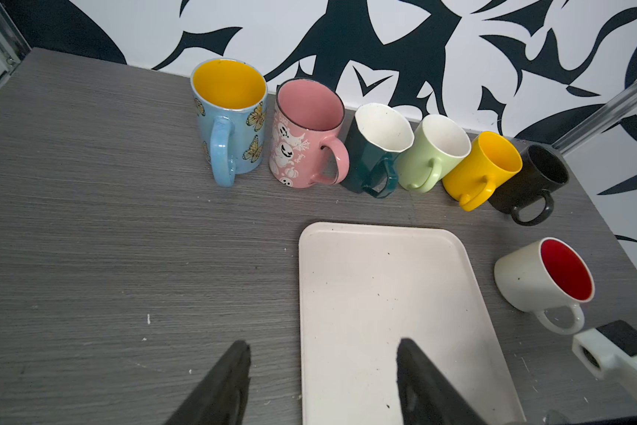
Input: After a quarter turn clockwise, is the pale green ceramic mug at [424, 169] above or below the handle at [574, 306]?
Output: Above
Input: If the pale green ceramic mug at [424, 169] drifted to the right in the image and the handle at [574, 306] didn't move, would the two get closer horizontally?
Output: Yes
